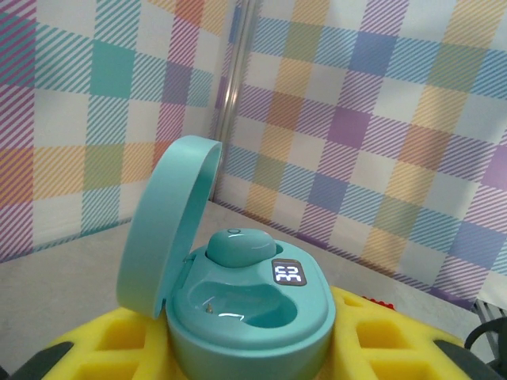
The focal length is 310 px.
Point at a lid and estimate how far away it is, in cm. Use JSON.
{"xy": [171, 206], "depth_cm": 5.4}
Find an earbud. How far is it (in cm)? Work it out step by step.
Pixel: (233, 247)
Opposite edges: (207, 248), (276, 248)
Apparent size = 276 - 207 = 69 px
Actual size ~ 2.0 cm
Distance from the camera = focal length * actual size / apparent size = 310 * 2.0 / 69 = 9.0 cm
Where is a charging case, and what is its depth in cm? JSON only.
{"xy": [243, 340], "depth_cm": 5.6}
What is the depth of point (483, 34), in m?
0.630
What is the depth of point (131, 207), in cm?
69.8
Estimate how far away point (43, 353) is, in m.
0.057
